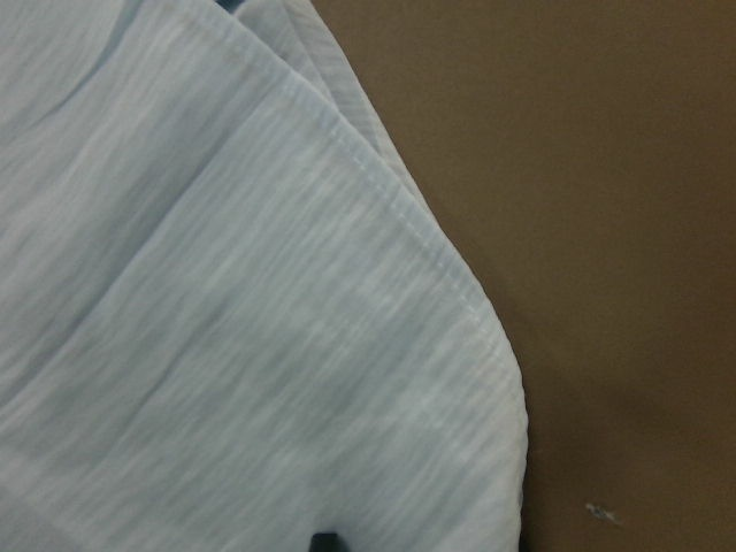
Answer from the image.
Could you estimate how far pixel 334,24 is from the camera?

17 centimetres

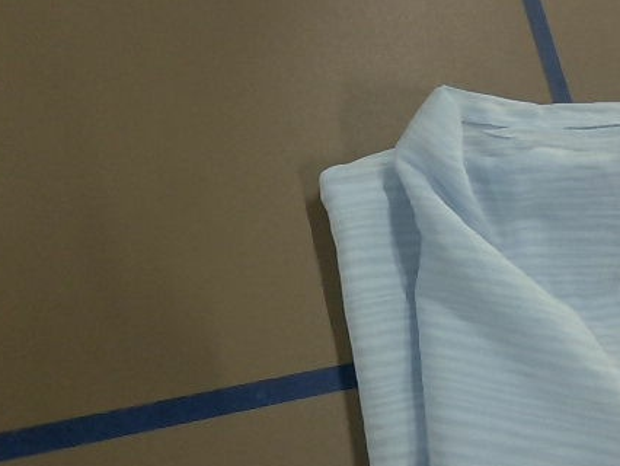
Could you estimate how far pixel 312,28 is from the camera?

30 centimetres

